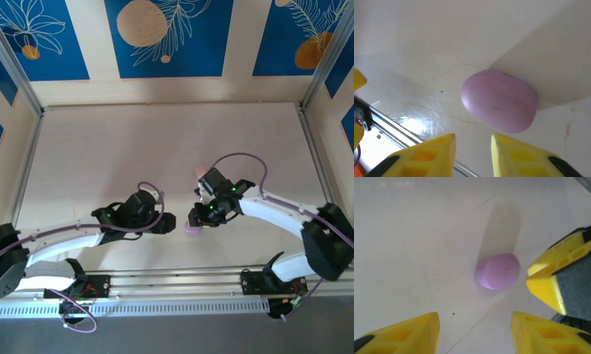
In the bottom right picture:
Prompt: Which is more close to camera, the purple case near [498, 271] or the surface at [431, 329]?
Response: the surface at [431, 329]

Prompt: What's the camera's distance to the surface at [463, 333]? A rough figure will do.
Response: around 17cm

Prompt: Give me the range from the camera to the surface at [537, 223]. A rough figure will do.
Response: around 26cm

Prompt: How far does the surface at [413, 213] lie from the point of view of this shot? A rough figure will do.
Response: around 15cm

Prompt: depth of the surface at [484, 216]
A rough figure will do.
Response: around 20cm

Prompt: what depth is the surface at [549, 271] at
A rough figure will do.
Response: around 12cm

